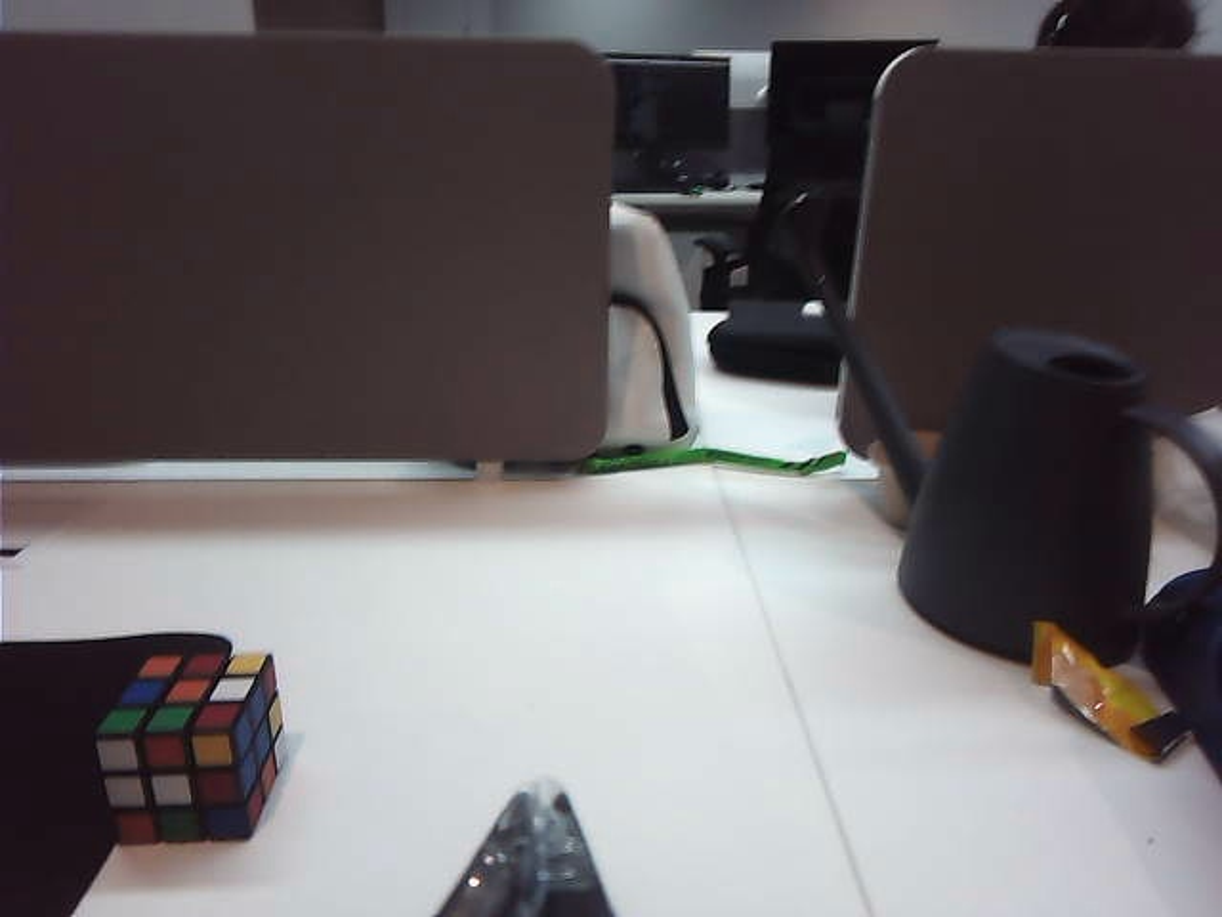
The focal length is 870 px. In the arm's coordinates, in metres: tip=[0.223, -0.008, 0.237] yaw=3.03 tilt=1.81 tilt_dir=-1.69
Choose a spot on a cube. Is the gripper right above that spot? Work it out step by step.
Cube: at (188, 747)
Spot straight below the gripper: below the picture
Offset right in the picture ≈ -0.175 m
Offset up in the picture ≈ 0.226 m
Picture right, in the arm's axes = (cos(yaw), sin(yaw)) = (cos(3.03), sin(3.03)) = (-0.994, 0.111)
Picture up, in the arm's axes = (-sin(yaw), cos(yaw)) = (-0.111, -0.994)
Move = offset right × picture right + offset up × picture up = -0.175 × (-0.994, 0.111) + 0.226 × (-0.111, -0.994) = (0.149, -0.244) m
Goal = tip + move = (0.223, -0.008) + (0.149, -0.244) = (0.372, -0.252) m
Distance to move = √(0.149² + (-0.244)²) = 0.286 m
Lined up (within 0.02 m)? 0.286 ≥ 0.02, so no
